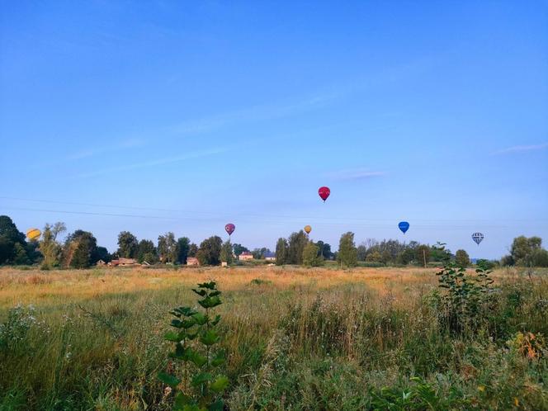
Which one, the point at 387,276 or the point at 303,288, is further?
the point at 387,276

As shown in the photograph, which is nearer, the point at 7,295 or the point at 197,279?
the point at 7,295

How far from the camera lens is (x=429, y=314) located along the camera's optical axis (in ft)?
20.2

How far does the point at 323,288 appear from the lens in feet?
50.2

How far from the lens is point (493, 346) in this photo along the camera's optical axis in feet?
13.7

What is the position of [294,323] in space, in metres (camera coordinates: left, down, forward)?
(-0.33, 1.90, 5.97)

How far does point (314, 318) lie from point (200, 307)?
272 centimetres

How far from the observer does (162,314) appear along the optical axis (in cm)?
544

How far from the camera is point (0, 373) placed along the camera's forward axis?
343 centimetres

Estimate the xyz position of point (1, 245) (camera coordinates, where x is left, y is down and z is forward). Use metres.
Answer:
(46.50, 6.82, 62.91)

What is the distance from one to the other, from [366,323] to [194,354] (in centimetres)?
414

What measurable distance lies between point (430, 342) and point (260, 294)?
8.16 metres

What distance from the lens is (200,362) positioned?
228cm

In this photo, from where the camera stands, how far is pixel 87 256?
53594 mm

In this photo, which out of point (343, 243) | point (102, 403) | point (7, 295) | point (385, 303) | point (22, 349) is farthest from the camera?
point (343, 243)

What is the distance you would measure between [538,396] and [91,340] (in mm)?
4356

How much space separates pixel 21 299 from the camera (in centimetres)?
1177

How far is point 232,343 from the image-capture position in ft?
15.4

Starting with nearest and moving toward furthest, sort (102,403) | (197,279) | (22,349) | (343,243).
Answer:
1. (102,403)
2. (22,349)
3. (197,279)
4. (343,243)

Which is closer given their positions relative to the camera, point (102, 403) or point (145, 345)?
point (102, 403)

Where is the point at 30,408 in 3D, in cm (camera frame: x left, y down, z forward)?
(209, 175, 318)

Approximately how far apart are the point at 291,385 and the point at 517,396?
1.90 meters

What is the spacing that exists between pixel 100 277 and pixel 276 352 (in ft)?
78.2
